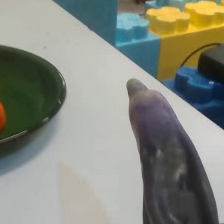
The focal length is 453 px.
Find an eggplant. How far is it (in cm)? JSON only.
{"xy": [178, 220], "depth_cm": 17.6}
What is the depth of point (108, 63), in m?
0.567
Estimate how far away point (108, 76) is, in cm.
53.7
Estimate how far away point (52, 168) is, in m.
0.390
